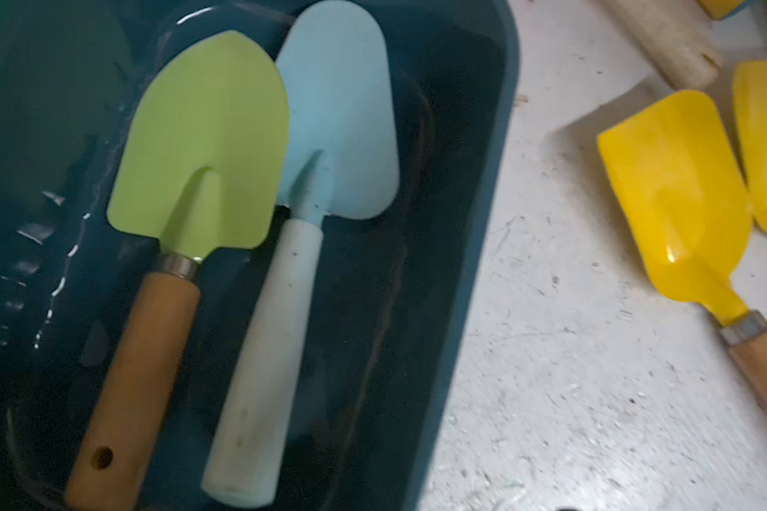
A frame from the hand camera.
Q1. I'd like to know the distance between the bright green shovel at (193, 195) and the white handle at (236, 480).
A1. Roughly 10.9cm.

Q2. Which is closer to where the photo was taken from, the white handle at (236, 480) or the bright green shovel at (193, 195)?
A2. The white handle is nearer the lens.

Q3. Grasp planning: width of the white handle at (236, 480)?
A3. Close to 2.3cm.

